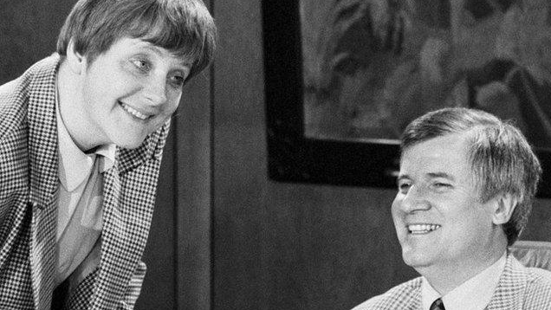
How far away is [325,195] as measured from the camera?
274 inches

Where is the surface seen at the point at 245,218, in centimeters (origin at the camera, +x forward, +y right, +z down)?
(732, -9, 20)

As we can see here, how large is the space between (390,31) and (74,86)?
214 cm

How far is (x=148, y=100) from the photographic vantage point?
4.21m

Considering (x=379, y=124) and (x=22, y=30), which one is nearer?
(x=379, y=124)

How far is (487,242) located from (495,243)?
1.5 inches

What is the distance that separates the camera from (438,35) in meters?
6.26

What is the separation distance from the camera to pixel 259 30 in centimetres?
705

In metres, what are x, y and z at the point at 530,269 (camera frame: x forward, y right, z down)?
(4.75, 0.52, 0.23)

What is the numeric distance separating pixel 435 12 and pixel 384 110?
16.0 inches

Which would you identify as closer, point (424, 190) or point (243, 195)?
point (424, 190)

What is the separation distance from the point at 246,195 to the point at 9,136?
3164mm

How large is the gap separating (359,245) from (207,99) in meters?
0.80

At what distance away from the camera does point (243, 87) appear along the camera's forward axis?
7.18 m

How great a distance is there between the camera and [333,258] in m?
6.98

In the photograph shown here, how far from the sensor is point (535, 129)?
19.7 ft

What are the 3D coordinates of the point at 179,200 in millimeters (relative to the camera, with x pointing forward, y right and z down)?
(7579, -312, 148)

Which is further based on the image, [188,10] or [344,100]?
[344,100]

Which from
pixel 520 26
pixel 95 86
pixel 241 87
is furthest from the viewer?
pixel 241 87

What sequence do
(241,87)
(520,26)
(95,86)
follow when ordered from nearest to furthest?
(95,86), (520,26), (241,87)

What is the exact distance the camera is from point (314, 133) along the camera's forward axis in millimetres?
6814

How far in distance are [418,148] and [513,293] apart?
40 centimetres

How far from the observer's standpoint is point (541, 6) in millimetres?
5886
